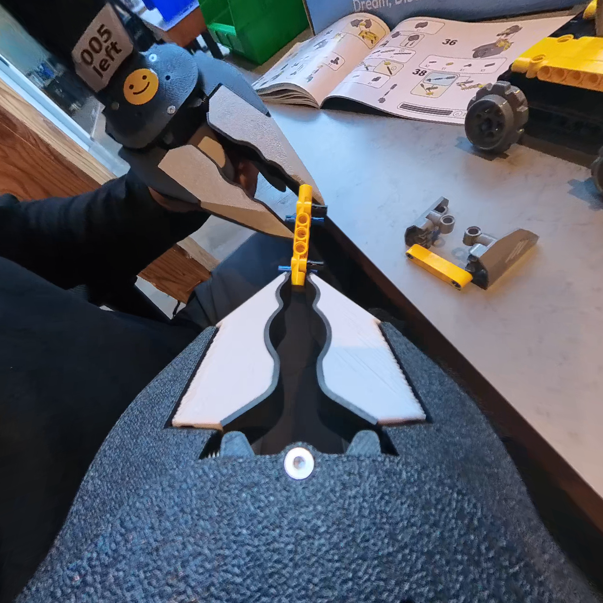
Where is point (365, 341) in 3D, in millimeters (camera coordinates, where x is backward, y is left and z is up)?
(-88, -22, -14)

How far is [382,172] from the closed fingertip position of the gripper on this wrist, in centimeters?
12.8

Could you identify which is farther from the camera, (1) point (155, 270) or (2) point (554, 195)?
(1) point (155, 270)

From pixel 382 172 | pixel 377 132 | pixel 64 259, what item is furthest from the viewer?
pixel 64 259

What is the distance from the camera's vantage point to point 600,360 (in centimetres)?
10.8

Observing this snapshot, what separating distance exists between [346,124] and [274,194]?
10.2cm

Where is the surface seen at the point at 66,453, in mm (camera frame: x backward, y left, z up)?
(-138, 129, -83)

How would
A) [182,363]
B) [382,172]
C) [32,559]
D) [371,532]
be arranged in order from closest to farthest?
[371,532]
[182,363]
[32,559]
[382,172]

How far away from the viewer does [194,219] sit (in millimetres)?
296

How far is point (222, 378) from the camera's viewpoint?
7.4 cm

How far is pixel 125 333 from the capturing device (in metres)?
0.222

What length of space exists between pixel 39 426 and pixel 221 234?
1431 mm

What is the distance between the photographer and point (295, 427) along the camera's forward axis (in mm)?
230

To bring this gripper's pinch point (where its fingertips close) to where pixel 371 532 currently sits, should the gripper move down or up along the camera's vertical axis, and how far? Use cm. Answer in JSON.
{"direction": "down", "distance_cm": 5.3}

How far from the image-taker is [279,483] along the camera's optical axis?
1.91 inches

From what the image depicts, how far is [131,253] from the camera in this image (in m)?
0.309

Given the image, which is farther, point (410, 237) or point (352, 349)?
point (410, 237)

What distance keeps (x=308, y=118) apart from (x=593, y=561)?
1.256ft

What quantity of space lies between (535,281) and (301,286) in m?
0.121

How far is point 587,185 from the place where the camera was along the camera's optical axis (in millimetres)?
141

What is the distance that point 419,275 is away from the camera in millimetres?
157

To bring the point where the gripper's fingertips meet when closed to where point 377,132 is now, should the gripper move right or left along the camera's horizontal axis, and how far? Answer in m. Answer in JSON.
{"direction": "right", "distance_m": 0.071}

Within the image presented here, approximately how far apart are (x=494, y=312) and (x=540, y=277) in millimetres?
29

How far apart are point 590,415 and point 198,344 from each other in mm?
155

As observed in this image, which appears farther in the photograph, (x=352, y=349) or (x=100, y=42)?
(x=100, y=42)

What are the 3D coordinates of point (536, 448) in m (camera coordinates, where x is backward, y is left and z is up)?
(-0.109, -0.101, -0.063)

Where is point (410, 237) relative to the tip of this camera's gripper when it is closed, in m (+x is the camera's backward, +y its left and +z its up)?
(-0.010, -0.070, 0.027)
